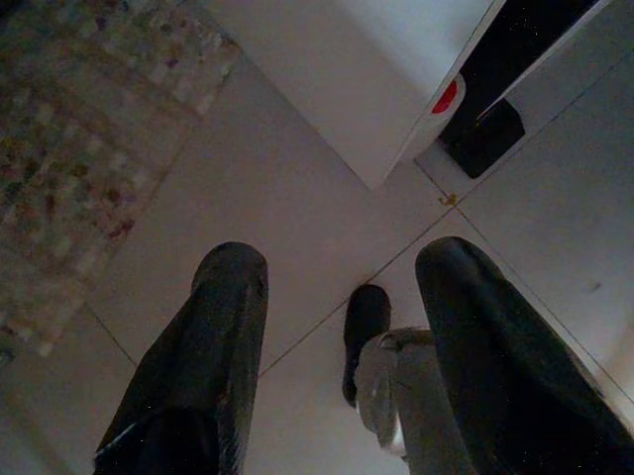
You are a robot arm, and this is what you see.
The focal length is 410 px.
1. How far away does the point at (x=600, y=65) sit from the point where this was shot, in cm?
64.1 centimeters
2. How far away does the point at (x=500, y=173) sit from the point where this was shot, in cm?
63.6 centimeters
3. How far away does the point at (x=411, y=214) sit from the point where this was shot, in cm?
63.8 centimeters
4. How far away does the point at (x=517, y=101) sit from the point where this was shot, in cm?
64.1 centimeters
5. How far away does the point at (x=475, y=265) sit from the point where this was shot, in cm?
8.6 centimeters
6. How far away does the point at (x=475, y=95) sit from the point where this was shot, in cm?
45.8 centimeters
